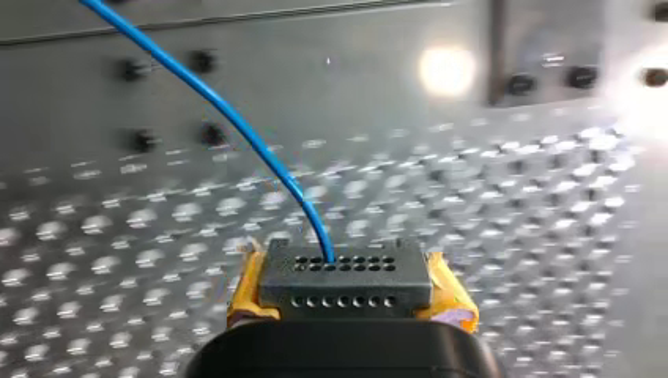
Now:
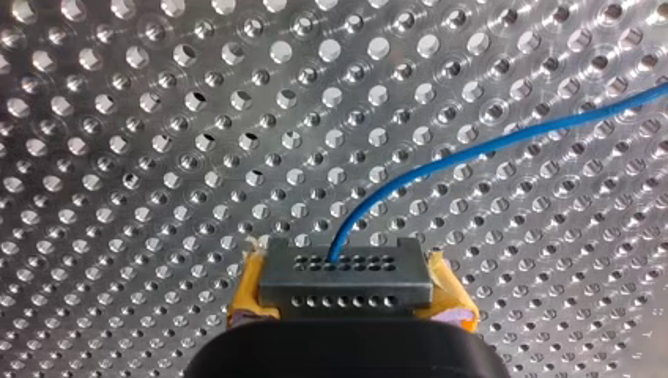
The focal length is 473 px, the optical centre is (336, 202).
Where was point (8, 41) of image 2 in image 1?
out of view
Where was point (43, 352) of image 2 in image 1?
out of view
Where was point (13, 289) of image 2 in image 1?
out of view
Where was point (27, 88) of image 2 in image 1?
out of view
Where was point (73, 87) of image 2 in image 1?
out of view
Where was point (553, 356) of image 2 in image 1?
out of view
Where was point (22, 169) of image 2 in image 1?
out of view
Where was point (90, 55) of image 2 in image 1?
out of view
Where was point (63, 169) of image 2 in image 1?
out of view
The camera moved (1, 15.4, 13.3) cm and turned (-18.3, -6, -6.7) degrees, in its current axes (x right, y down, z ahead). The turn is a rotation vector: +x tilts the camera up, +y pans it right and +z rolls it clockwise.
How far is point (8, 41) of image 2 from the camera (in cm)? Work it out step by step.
Same point in image 1: out of view, so can't triangulate
Depth by eye ≈ 19.5 cm
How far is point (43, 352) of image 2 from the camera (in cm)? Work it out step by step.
Same point in image 1: out of view, so can't triangulate
Depth by eye ≈ 31.0 cm
